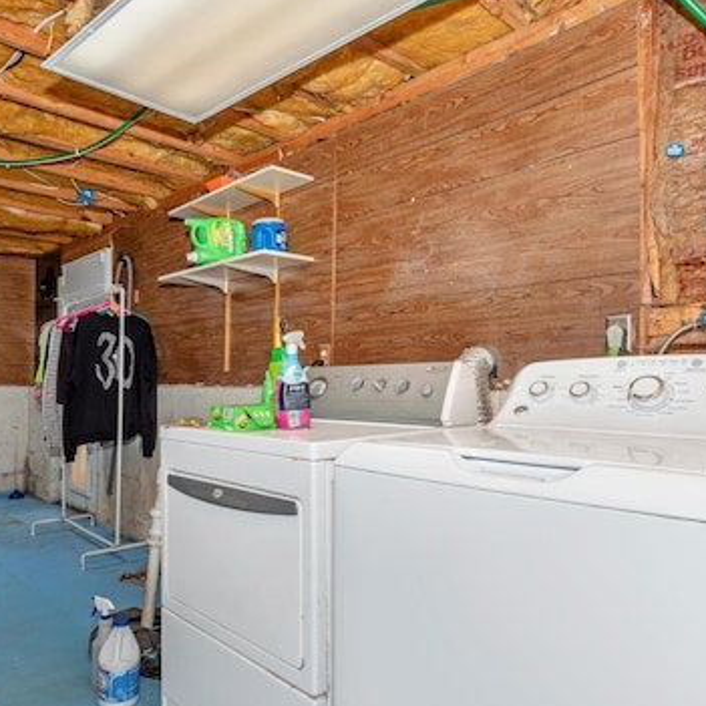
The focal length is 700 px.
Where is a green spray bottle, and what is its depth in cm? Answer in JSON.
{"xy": [274, 365], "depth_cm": 188.9}
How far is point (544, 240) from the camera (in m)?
1.898
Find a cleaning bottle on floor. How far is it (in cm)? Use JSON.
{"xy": [119, 668], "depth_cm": 197.7}
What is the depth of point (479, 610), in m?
1.099
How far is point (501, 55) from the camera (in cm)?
200.0
